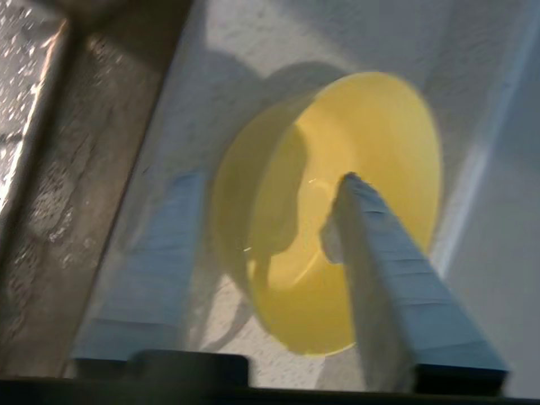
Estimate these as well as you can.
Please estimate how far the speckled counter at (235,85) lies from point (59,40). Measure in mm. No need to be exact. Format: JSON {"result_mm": 227}
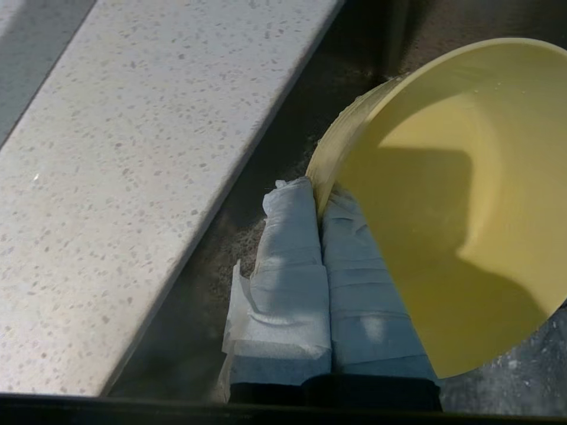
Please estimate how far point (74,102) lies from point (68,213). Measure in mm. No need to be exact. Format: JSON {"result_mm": 76}
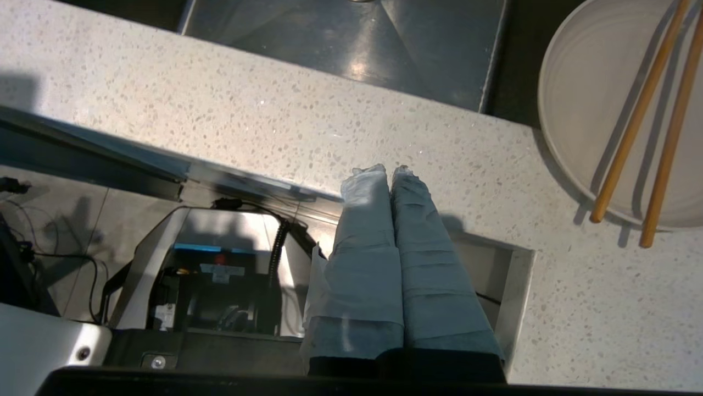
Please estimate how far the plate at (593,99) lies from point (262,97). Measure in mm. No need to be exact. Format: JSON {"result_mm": 290}
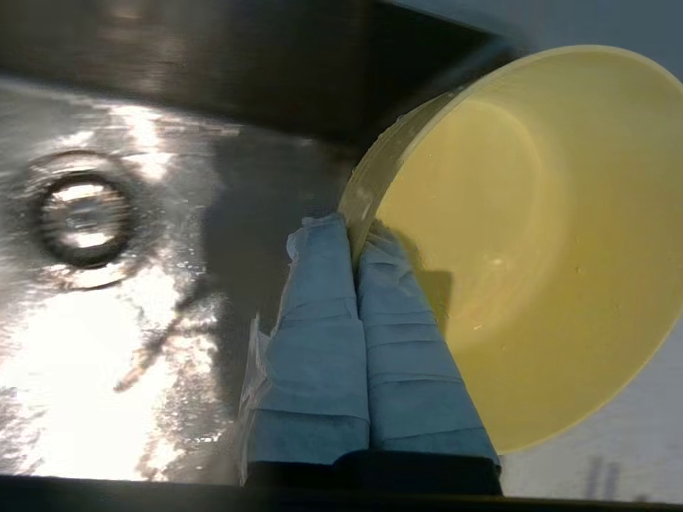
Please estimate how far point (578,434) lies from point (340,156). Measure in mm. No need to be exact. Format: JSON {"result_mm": 311}
